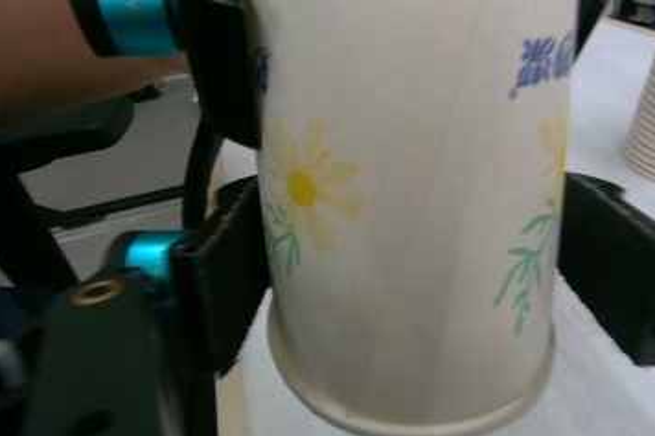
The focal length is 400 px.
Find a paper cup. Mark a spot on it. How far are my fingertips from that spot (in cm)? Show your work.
Where the fingertips would meet: pixel (413, 243), depth: about 11.2 cm
Paper cup: pixel (416, 98), depth: about 6.8 cm
Forward = object depth - fingertip depth = 6.8 - 11.2 = -4.4 cm
Right of the fingertips: about -0.3 cm
Down from the fingertips: about -2.7 cm
Total distance = sqrt(forward^2 + right^2 + down^2) = sqrt((-4.4)^2 + (-0.3)^2 + (-2.7)^2) = 5.2 cm
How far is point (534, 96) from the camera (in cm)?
6.5
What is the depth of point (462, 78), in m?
0.060
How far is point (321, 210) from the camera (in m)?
0.071
